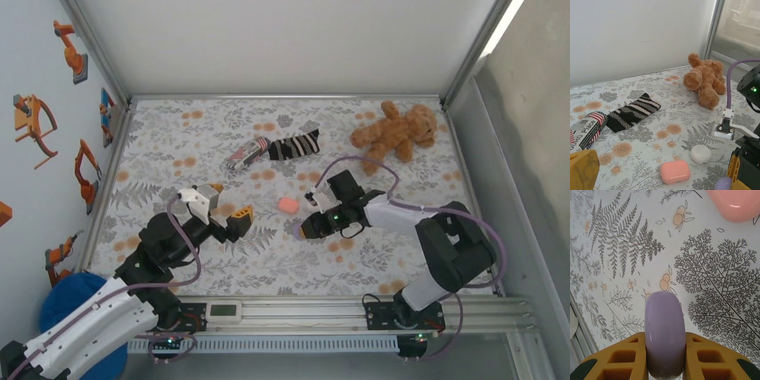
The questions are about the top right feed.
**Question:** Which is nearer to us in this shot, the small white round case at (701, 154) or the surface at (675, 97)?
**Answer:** small white round case at (701, 154)

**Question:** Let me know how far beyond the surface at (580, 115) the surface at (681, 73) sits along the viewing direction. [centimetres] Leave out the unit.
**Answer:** 32.1

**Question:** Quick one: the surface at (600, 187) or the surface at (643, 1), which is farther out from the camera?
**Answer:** surface at (643, 1)

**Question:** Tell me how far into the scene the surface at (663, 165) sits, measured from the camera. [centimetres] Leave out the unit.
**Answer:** 34.5

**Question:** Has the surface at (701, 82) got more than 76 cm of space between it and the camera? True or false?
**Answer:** False.

